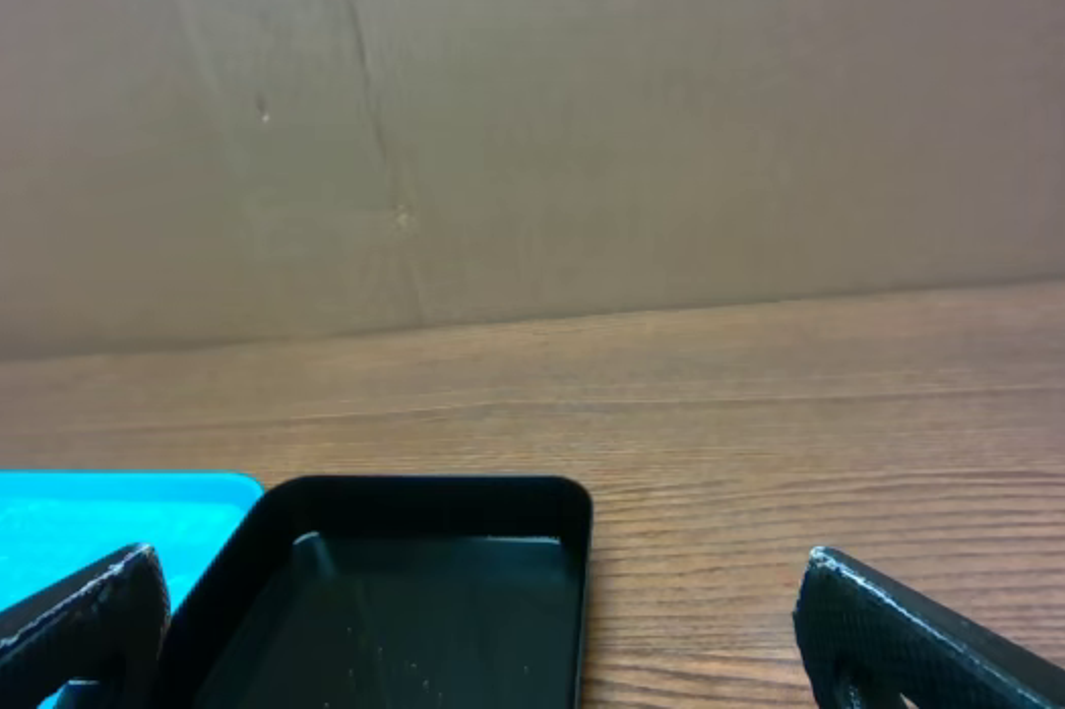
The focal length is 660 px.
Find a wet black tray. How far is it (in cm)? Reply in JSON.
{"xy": [391, 594], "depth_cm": 34.3}
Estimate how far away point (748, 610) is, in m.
0.30
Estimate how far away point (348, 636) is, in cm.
32.2
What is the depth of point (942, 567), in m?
0.31
